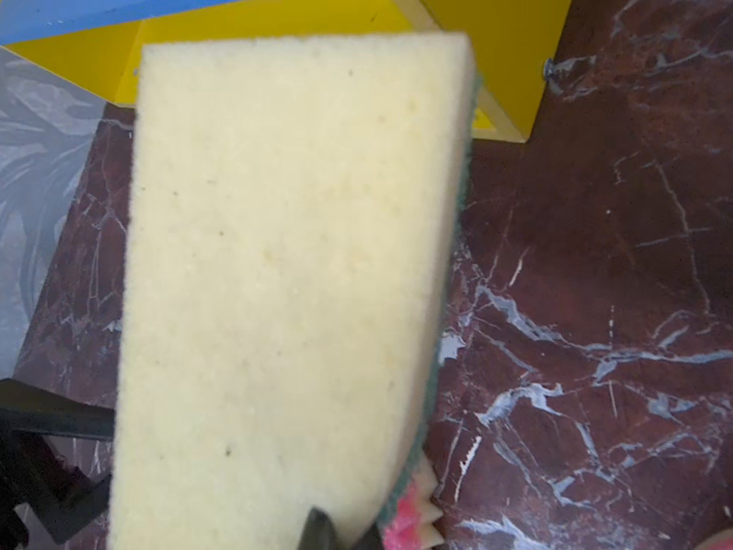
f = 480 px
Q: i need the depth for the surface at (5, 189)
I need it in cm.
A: Its depth is about 58.9 cm.
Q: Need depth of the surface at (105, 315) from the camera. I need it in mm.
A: Maybe 483 mm.
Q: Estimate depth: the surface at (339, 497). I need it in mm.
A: 86 mm from the camera.
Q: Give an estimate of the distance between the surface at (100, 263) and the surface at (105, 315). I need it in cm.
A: Just about 6.1 cm.
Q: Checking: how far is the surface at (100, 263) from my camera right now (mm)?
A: It's about 511 mm away.
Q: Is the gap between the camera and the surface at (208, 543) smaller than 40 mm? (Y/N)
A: N
